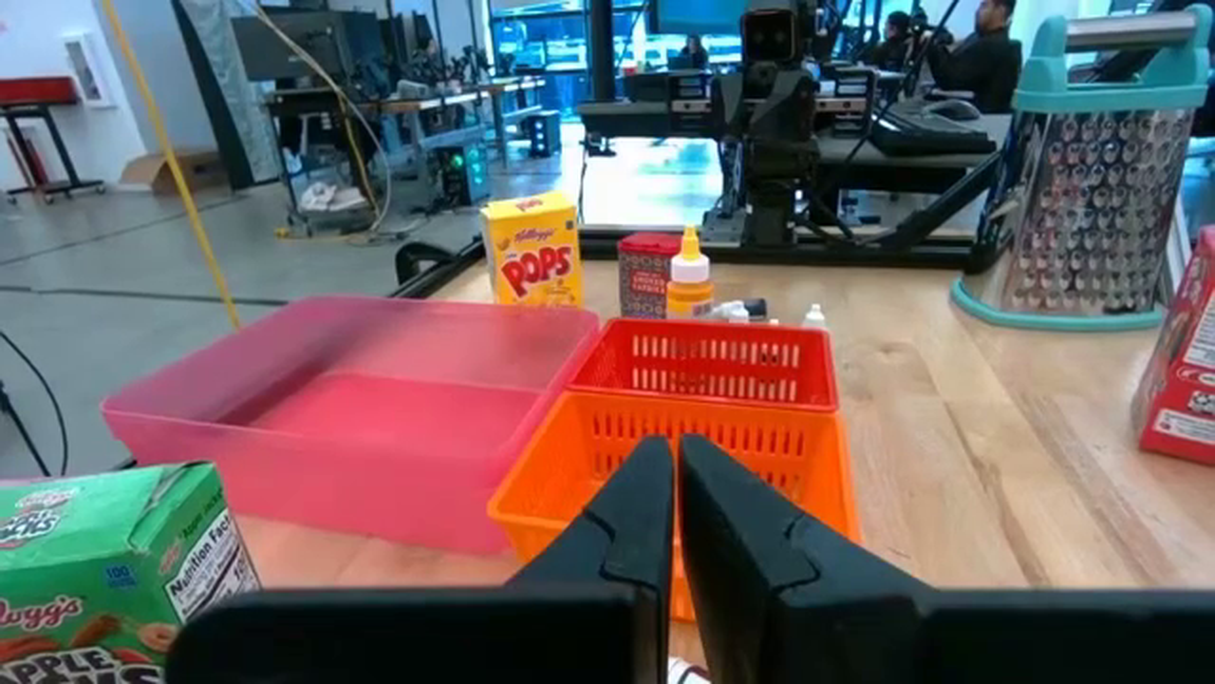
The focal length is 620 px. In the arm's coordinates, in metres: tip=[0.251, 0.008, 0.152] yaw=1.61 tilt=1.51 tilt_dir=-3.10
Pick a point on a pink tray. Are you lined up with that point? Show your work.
Pink tray: pixel (365, 405)
Spot straight below the gripper: below the picture
Error right in the picture ~ -0.203 m
Error up in the picture ~ 0.312 m
Picture right, in the arm's axes = (cos(yaw), sin(yaw)) = (cos(1.61), sin(1.61)) = (-0.039, 0.999)
Picture up, in the arm's axes = (-sin(yaw), cos(yaw)) = (-0.999, -0.039)
Move = error right * picture right + error up * picture up = -0.203 * (-0.039, 0.999) + 0.312 * (-0.999, -0.039) = (-0.304, -0.215) m
Target = tip + move = (0.251, 0.008) + (-0.304, -0.215) = (-0.053, -0.207) m
Distance to move = sqrt((-0.304)**2 + (-0.215)**2) = 0.372 m
Lined up (within 0.02 m)? 0.372 >= 0.02, so no
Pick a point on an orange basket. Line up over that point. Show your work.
Orange basket: pixel (786, 443)
Spot straight below the gripper: below the picture
Error right in the picture ~ 0.076 m
Error up in the picture ~ 0.184 m
Picture right, in the arm's axes = (cos(yaw), sin(yaw)) = (cos(1.61), sin(1.61)) = (-0.039, 0.999)
Picture up, in the arm's axes = (-sin(yaw), cos(yaw)) = (-0.999, -0.039)
Move = error right * picture right + error up * picture up = 0.076 * (-0.039, 0.999) + 0.184 * (-0.999, -0.039) = (-0.187, 0.069) m
Target = tip + move = (0.251, 0.008) + (-0.187, 0.069) = (0.064, 0.077) m
Distance to move = sqrt((-0.187)**2 + 0.069**2) = 0.199 m
Lined up to begin with (within 0.02 m)? 0.199 >= 0.02, so no
